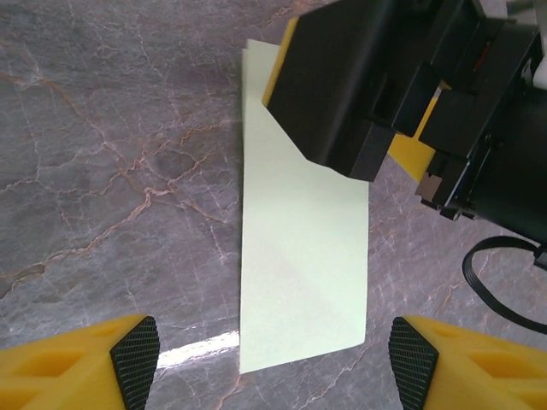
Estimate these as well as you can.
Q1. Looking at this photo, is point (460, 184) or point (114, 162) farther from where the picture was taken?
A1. point (114, 162)

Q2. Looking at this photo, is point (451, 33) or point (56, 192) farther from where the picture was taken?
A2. point (56, 192)

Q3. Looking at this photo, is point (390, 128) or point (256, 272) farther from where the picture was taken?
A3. point (256, 272)

